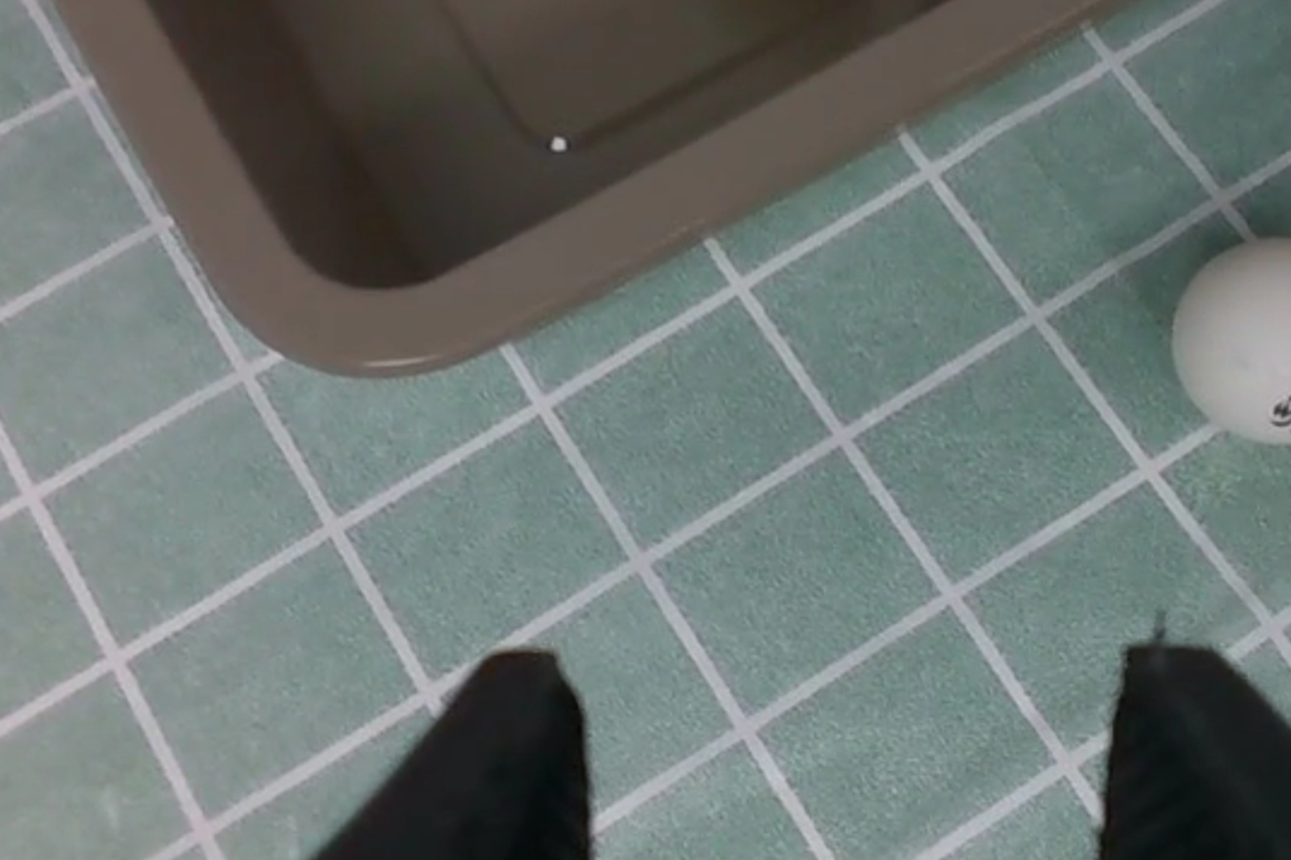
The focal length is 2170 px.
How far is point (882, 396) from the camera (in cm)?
44.4
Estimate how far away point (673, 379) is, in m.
0.447
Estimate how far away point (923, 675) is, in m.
0.421
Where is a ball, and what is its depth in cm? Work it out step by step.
Location: (1282, 316)
Edges: (1277, 239), (1277, 444)
Apparent span = 444 - 239 = 205 px
Actual span ~ 3.9 cm
Distance from the camera = focal length * actual span / apparent span = 2170 * 3.9 / 205 = 41.3 cm
